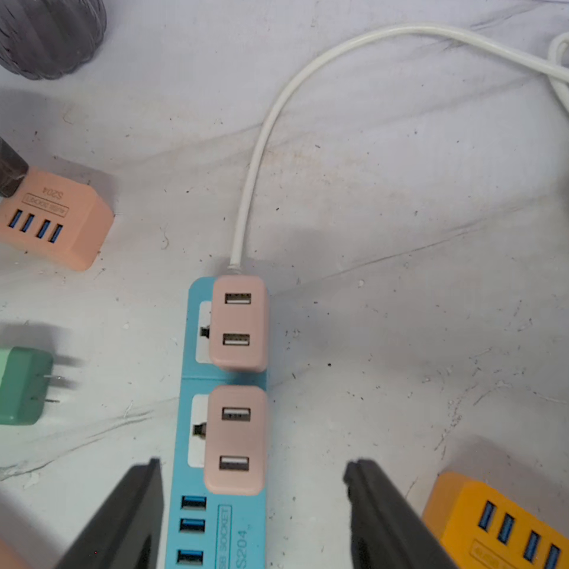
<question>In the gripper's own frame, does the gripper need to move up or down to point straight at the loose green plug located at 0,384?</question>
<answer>down</answer>
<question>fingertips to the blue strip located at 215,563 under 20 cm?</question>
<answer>yep</answer>
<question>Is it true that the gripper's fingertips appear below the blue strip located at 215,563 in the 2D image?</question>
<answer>nope</answer>
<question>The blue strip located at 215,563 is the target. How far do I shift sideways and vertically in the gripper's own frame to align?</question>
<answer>left by 0.7 in, down by 4.8 in</answer>
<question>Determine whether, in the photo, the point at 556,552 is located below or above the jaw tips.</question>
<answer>below</answer>
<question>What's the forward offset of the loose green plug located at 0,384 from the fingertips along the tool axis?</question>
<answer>4.4 in</answer>
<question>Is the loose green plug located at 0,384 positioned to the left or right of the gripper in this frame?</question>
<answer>left</answer>
